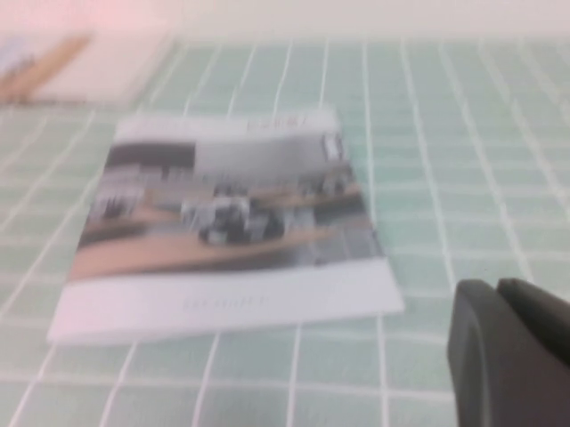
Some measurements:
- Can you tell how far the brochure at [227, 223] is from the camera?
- Approx. 38.9 cm
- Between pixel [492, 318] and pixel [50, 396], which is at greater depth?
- Pixel [50, 396]
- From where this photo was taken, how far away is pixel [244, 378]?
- Approx. 28.5 cm
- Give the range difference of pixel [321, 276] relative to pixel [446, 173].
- Approx. -9.0 cm
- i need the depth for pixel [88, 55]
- Approx. 68.2 cm
